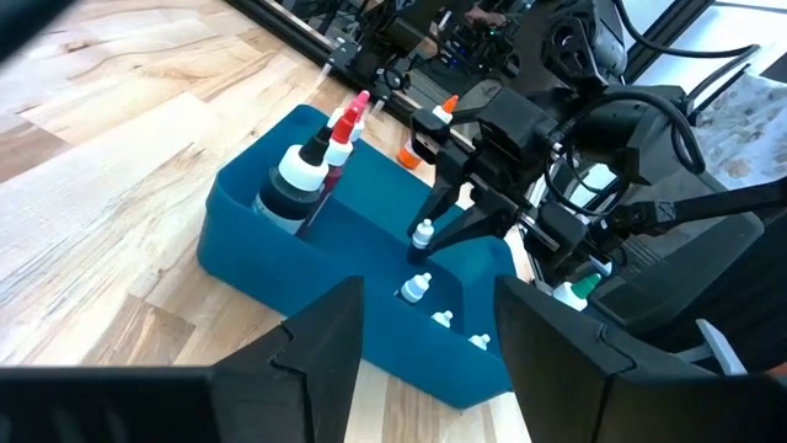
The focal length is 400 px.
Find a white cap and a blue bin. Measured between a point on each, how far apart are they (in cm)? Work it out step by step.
White cap: at (304, 176), depth ≈ 23.6 cm
Blue bin: at (283, 268), depth ≈ 24.8 cm
Gap in the image plane ≈ 5.8 cm
Depth gap = 24.8 − 23.6 = 1.2 cm
Distance = √(gap in the image plane² + depth gap²) = √(5.8² + 1.2²) = 5.9 cm
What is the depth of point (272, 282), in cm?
25.6
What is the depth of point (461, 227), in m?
0.340
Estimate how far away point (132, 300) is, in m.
0.220
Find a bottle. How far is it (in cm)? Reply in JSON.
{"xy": [413, 288], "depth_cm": 31.7}
